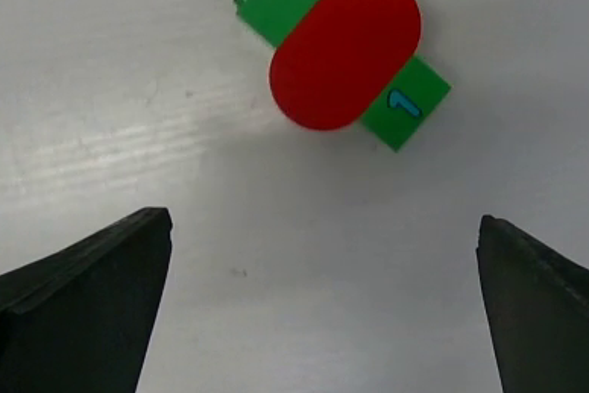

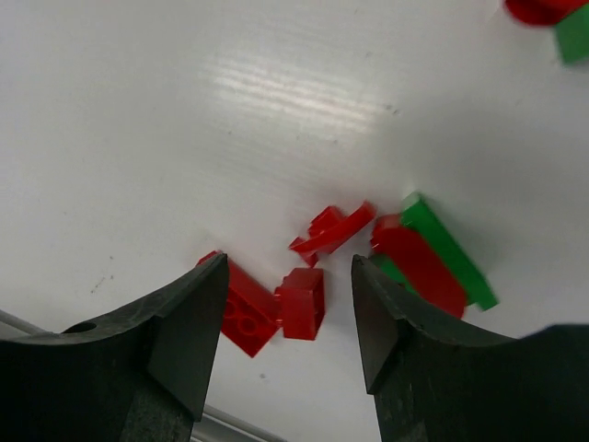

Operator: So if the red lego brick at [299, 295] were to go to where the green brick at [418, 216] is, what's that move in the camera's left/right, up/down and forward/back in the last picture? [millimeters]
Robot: right: 57 mm; up: 42 mm; back: 25 mm
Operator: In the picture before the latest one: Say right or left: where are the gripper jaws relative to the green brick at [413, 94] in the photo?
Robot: left
